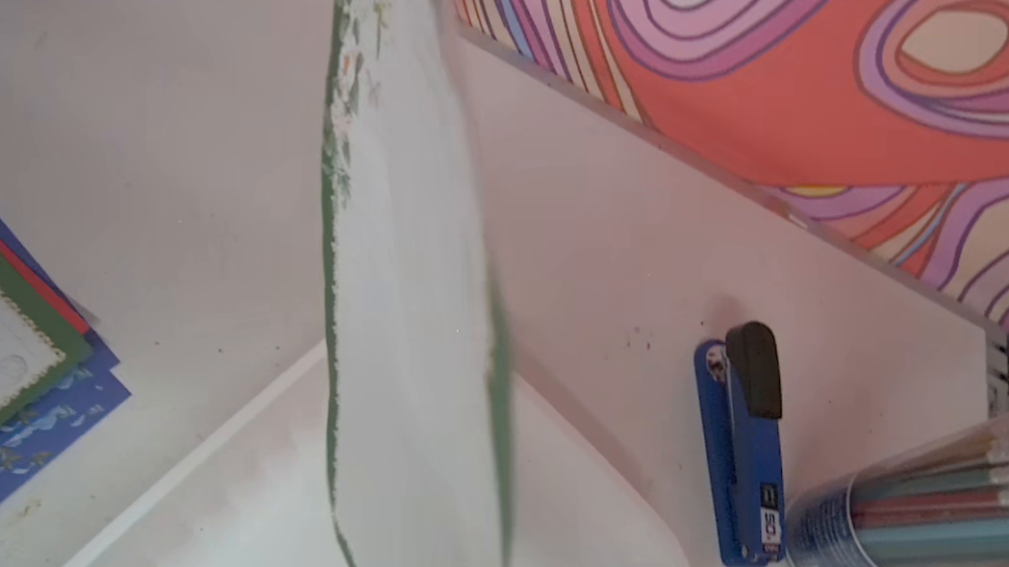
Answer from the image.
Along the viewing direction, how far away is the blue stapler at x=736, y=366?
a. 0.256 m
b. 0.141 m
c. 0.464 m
c
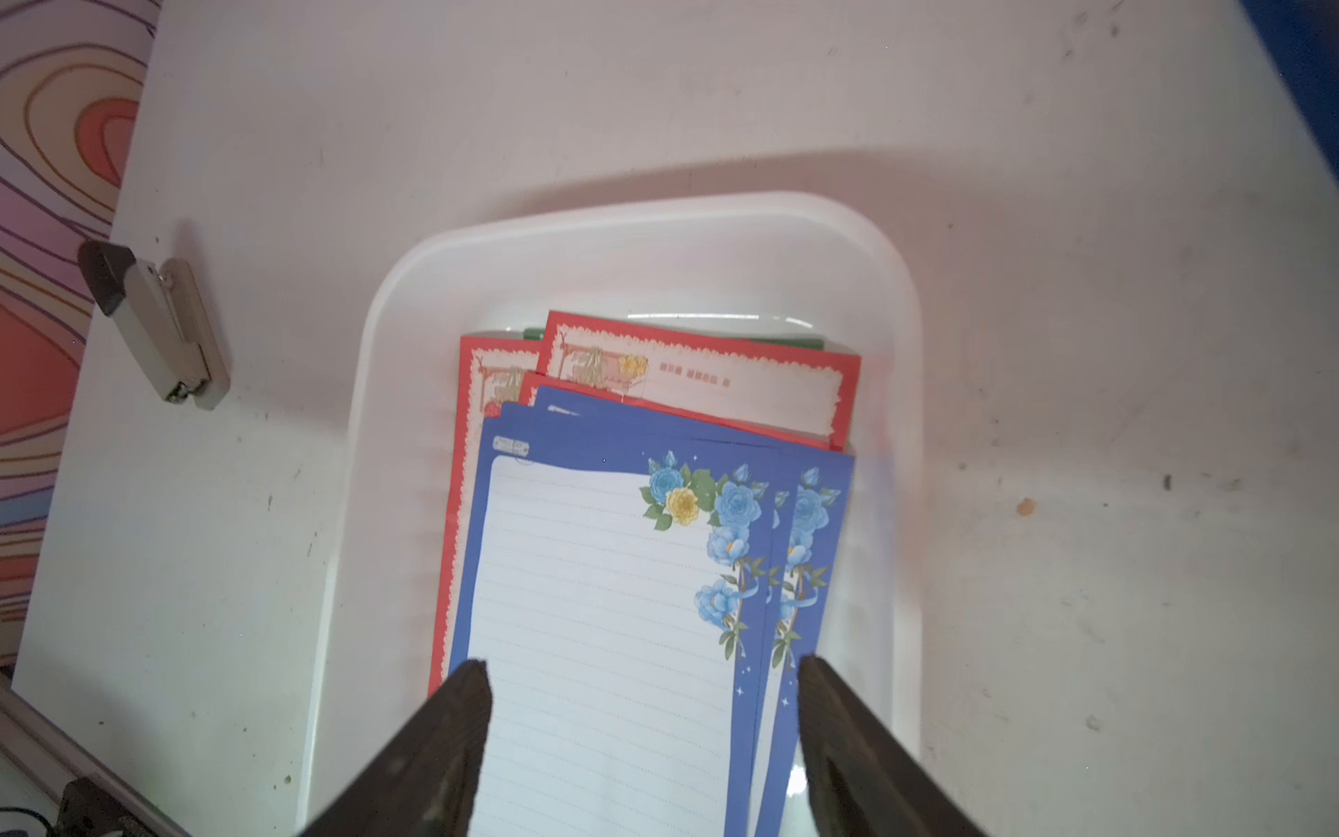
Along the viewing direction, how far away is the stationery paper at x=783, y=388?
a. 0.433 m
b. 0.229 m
b
